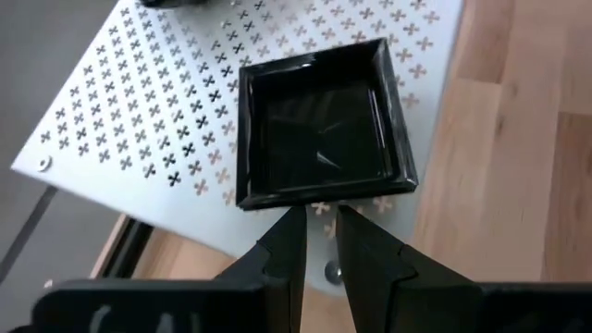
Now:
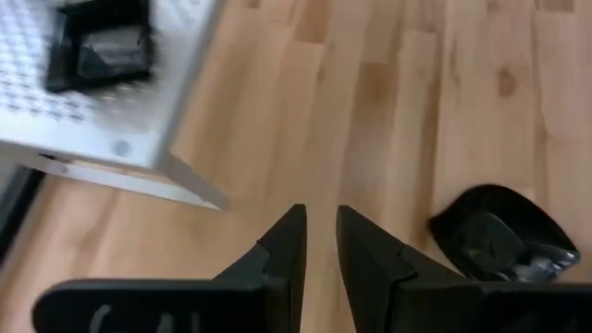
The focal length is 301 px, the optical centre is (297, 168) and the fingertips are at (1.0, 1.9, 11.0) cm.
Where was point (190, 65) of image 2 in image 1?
[428, 150]
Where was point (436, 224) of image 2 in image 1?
out of view
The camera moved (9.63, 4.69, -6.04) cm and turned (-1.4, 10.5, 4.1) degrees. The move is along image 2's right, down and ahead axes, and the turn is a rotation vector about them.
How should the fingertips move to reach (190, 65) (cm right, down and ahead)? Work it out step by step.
Same point in image 1: (428, 150)
Lens distortion: small
With the camera's turn undone = (428, 150) rotated by (1.4, -10.5, -4.1) degrees = (365, 137)
Shift in x = 365 - 190 = 175 px
Pixels from centre = 365 - 297 = 68 px
Depth = (focal length * move right - pixels from centre * move ahead) / shift = (301 * 9.63 - 68 * (-6.04)) / 175 = (2898.63 - (-410.72)) / 175 = 3309.35 / 175 = 18.9 cm
Right of the camera: about -6.8 cm
Down from the camera: about -6.6 cm
Offset = (right, down, depth) - fingertips = (-6.8, -6.6, 18.9) - (1.0, 1.9, 11.0) = (-7.8, -8.5, 7.9) cm
If I closed now, would that point be between the fingertips? no
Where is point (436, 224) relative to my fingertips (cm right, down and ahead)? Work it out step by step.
Same point in image 1: out of view, so can't triangulate
Depth: about 25.3 cm
Right of the camera = (x - centre x) * depth / focal length = (436 - 297) * 25.3 / 301 = 11.7 cm
Down from the camera = (y - centre y) * depth / focal length = (224 - 168) * 25.3 / 301 = 4.7 cm
Offset = (right, down, depth) - fingertips = (11.7, 4.7, 25.3) - (1.0, 1.9, 11.0) = (10.7, 2.8, 14.3) cm
If I closed now, would that point be between the fingertips? no
